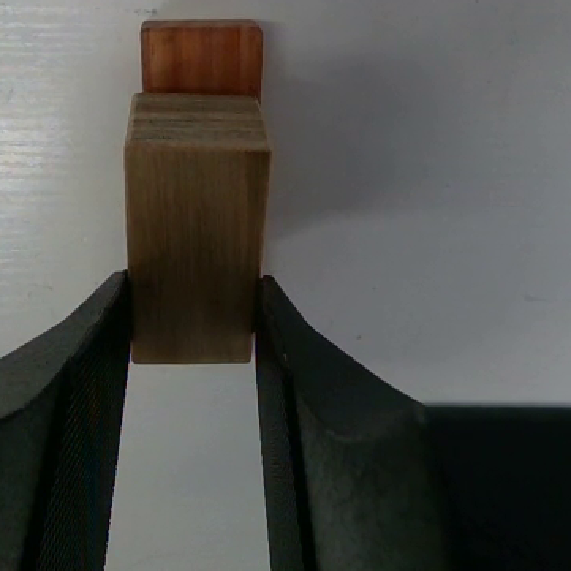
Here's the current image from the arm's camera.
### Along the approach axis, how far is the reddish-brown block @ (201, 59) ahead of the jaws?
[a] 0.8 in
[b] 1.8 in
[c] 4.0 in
[b] 1.8 in

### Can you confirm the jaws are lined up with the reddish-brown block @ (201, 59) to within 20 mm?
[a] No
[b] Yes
[a] No

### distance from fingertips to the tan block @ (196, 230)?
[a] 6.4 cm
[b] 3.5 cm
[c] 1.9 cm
[c] 1.9 cm

